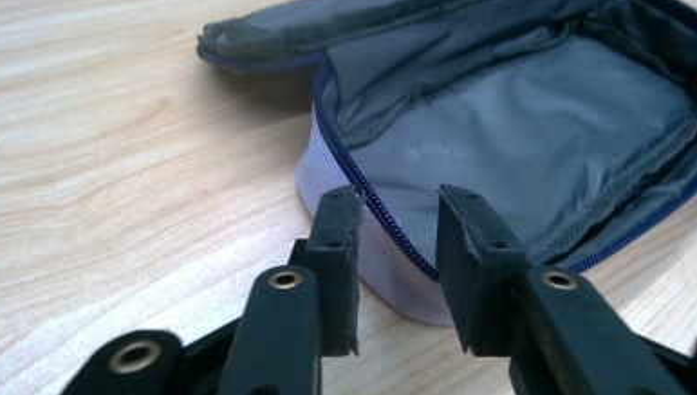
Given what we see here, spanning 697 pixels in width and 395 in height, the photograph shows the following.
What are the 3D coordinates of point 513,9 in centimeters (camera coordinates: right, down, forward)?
(8.7, -9.8, 20.1)

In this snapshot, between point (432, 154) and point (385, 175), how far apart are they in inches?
1.00

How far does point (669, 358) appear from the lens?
6.0 centimetres

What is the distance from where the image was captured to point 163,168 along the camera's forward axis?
0.168 metres

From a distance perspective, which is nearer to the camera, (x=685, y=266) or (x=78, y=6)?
(x=685, y=266)

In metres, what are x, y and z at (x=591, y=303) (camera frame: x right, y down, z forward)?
(0.040, 0.017, 0.063)

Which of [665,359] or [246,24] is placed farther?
[246,24]

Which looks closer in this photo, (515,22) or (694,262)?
(694,262)

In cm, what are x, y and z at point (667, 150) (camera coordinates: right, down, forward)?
(14.9, -2.2, 17.7)

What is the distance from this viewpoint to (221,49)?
0.163 metres

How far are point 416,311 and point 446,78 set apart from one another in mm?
124

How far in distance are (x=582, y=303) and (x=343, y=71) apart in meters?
0.132

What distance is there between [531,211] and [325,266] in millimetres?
115

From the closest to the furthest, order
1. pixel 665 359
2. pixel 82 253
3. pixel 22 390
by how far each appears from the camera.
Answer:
pixel 665 359 < pixel 22 390 < pixel 82 253

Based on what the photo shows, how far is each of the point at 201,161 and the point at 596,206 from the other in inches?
6.65

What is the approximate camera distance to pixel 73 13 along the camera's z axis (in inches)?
9.44

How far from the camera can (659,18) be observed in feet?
0.674

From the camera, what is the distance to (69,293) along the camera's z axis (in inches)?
5.25

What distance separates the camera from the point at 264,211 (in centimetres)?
15.7

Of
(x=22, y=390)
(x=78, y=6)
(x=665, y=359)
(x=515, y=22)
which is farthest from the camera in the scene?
(x=78, y=6)

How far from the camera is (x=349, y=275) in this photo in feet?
0.254

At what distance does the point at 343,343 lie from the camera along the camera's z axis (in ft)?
0.263

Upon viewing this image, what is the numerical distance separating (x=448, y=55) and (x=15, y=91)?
214 millimetres
